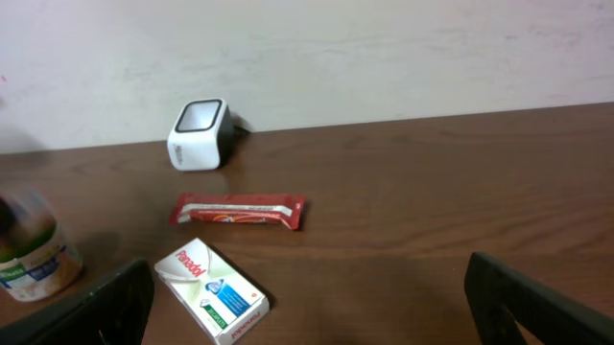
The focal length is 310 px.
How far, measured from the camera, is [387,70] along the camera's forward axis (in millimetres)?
539

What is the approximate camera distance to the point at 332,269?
0.305 meters

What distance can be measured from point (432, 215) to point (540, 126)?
0.297 meters

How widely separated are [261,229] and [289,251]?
0.176ft

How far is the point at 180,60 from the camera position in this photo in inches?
22.42

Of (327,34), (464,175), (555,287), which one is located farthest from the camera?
(327,34)

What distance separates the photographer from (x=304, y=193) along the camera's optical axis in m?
0.423

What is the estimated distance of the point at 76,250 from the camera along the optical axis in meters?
0.349

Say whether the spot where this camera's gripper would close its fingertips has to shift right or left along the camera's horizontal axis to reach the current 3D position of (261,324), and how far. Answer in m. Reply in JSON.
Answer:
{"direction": "left", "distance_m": 0.036}

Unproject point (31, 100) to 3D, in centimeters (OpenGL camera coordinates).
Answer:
(-57.2, 14.9, -64.6)

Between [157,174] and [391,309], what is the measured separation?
43.3 centimetres

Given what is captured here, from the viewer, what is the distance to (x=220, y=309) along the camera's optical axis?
0.256 m

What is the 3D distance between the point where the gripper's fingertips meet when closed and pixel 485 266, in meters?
0.052

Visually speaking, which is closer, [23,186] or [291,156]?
[291,156]

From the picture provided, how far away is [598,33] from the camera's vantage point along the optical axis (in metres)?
0.479

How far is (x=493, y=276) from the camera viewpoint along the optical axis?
8.2 centimetres

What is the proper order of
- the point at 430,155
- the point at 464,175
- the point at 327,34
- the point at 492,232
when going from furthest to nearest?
the point at 327,34
the point at 430,155
the point at 464,175
the point at 492,232

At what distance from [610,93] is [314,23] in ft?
1.682

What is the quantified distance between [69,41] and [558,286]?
2.612ft

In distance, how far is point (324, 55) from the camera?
0.537 metres

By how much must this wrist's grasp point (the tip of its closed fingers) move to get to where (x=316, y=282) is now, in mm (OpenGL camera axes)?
(12, -71, -200)

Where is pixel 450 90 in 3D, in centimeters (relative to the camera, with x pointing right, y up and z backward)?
(25.7, 14.2, -54.5)

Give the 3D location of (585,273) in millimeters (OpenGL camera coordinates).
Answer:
(240, -87, -263)

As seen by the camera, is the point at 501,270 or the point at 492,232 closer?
the point at 501,270

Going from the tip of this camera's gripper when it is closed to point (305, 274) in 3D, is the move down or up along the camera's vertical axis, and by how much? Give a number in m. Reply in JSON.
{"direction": "down", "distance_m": 0.066}

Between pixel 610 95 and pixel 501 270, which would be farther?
pixel 610 95

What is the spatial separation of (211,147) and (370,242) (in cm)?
29.3
